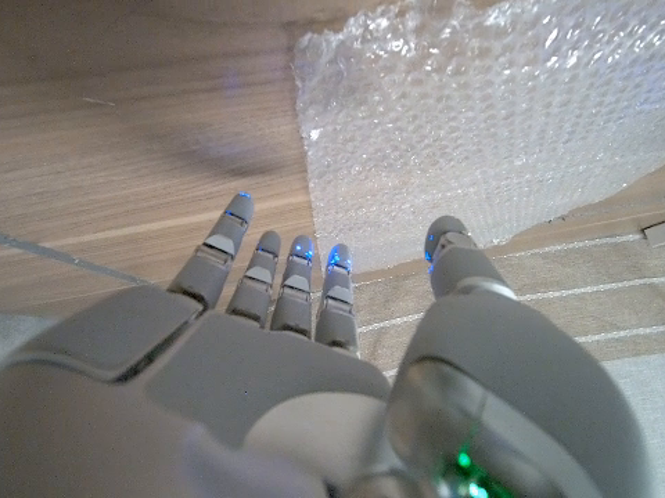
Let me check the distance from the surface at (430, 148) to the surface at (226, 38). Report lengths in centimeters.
16.4 cm.
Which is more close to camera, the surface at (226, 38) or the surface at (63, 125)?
The surface at (226, 38).
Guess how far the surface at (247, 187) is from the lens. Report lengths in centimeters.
24.1 cm.
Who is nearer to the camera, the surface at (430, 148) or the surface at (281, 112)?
The surface at (281, 112).
